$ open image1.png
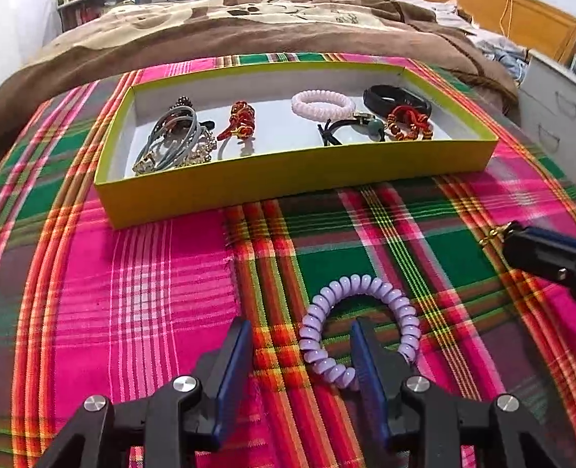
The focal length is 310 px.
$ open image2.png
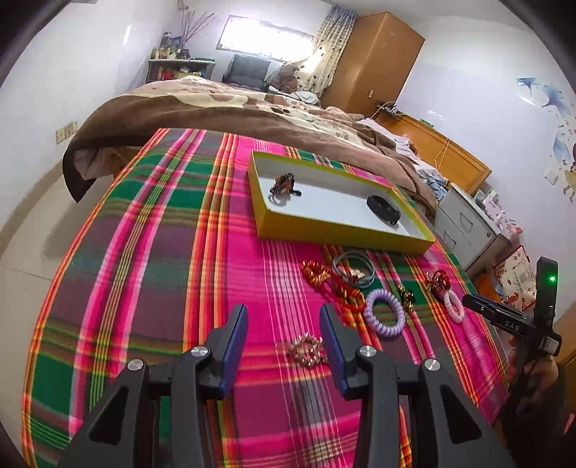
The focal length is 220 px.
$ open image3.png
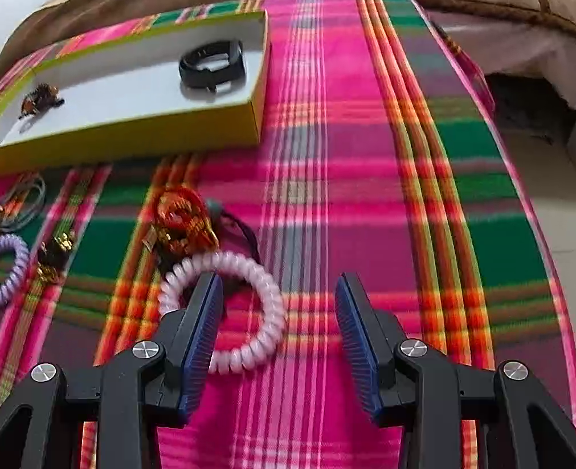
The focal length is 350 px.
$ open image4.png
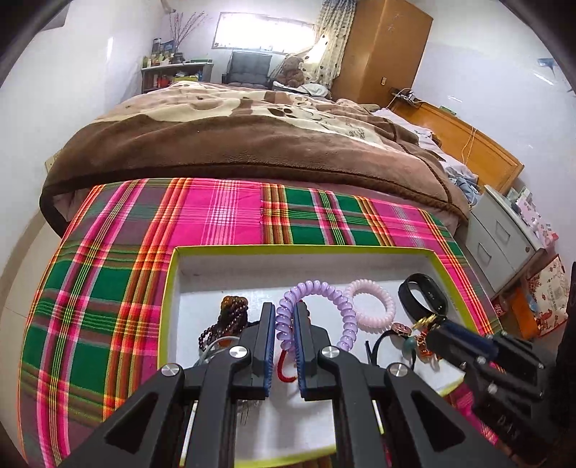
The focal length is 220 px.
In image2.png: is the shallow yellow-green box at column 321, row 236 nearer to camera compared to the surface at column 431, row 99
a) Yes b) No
a) Yes
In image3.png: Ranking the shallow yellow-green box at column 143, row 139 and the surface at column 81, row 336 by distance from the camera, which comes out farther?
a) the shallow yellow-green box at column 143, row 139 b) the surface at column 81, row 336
a) the shallow yellow-green box at column 143, row 139
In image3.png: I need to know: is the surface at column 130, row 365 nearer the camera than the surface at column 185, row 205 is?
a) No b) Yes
b) Yes
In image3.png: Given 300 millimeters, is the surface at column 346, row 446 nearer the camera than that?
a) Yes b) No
a) Yes
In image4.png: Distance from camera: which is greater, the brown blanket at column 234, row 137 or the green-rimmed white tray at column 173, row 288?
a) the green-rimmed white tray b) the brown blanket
b) the brown blanket
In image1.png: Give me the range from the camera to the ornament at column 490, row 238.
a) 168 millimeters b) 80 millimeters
a) 168 millimeters
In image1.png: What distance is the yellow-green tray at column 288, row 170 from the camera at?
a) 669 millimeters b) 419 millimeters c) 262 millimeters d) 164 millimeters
d) 164 millimeters
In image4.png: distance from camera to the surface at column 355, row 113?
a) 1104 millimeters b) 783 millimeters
a) 1104 millimeters
